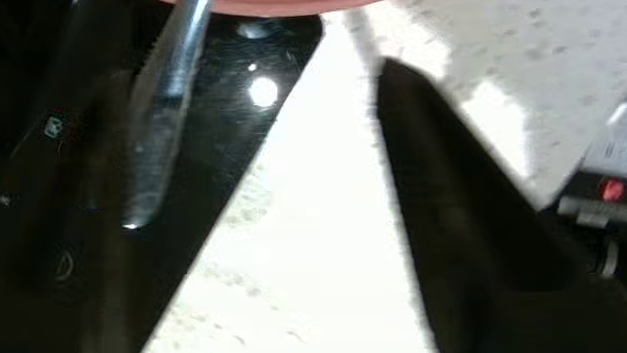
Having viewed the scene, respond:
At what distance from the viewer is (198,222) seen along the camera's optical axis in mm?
217

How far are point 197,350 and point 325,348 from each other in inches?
1.83

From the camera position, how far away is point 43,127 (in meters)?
0.193

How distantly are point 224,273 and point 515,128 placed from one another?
10.5 centimetres

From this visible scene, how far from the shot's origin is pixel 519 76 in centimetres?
21.2

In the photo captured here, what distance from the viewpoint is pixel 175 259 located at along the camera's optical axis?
222 millimetres

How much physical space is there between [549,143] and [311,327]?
0.101 metres

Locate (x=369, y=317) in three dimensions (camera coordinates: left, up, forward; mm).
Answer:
(-18, -50, 247)

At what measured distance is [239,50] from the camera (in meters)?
0.192

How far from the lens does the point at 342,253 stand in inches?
9.19

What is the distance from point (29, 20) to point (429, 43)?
117mm

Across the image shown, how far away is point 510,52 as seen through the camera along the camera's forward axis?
0.681 feet

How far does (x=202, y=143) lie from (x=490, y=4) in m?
0.093

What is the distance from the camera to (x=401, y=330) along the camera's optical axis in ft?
0.827

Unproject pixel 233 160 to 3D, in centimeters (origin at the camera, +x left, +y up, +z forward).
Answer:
(2.6, 0.5, 20.8)

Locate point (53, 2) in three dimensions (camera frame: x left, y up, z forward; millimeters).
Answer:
(74, 49, 178)

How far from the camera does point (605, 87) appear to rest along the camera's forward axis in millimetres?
219

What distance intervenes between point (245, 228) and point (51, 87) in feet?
0.258
